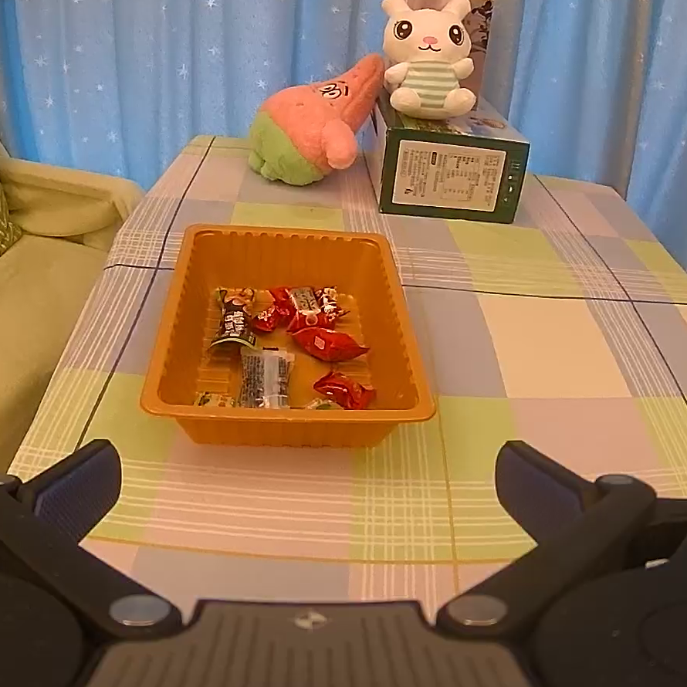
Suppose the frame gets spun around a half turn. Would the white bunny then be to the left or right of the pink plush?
Left
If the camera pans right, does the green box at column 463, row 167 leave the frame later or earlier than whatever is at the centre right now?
Later
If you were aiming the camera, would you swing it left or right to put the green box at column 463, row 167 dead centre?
Right
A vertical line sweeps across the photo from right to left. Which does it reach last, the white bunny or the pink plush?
The pink plush
